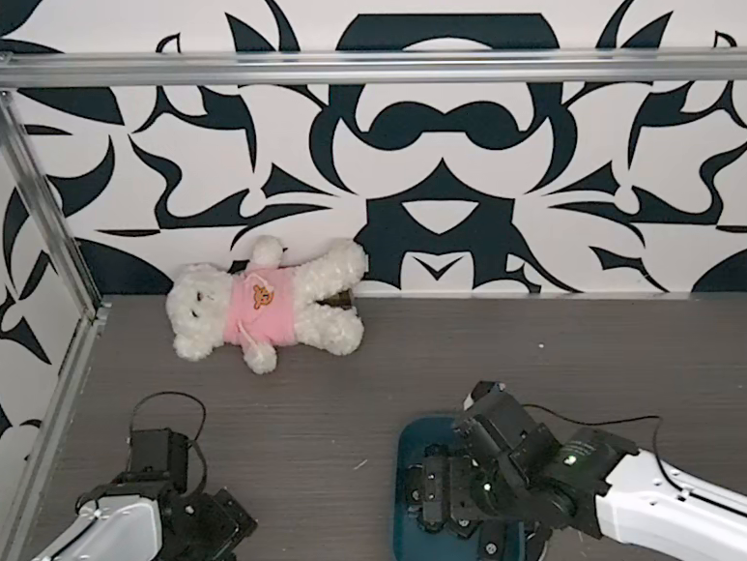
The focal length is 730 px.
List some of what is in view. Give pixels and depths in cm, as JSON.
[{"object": "white plush bear pink shirt", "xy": [261, 308], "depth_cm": 110.2}]
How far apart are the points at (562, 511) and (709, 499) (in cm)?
11.2
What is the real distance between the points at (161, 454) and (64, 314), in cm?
60.2
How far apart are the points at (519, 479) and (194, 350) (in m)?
0.66
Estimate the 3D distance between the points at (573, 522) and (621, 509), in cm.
5.1
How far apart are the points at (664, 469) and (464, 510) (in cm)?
23.9
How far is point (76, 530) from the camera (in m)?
0.58
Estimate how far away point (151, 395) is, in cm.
77.5
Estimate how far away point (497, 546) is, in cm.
92.5
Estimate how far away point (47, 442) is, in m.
1.10
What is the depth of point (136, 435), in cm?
76.2
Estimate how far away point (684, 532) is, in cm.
53.0
